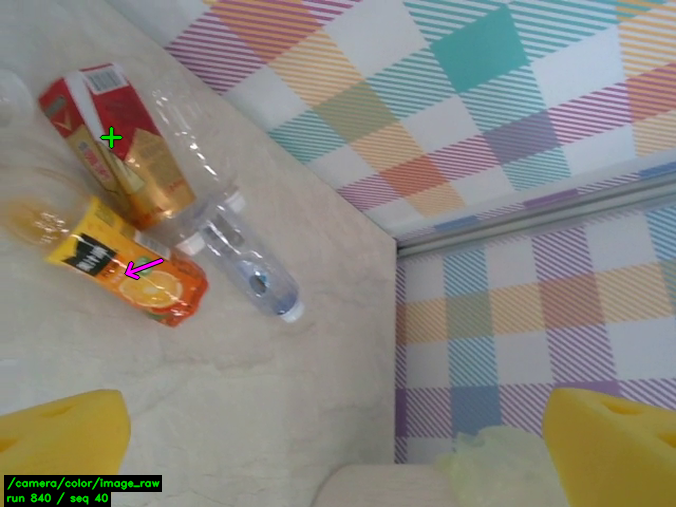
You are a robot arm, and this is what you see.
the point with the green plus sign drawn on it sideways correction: 0.18 m left
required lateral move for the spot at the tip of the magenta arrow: left
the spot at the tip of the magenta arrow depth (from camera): 0.34 m
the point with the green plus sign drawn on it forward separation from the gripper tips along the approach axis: 0.29 m
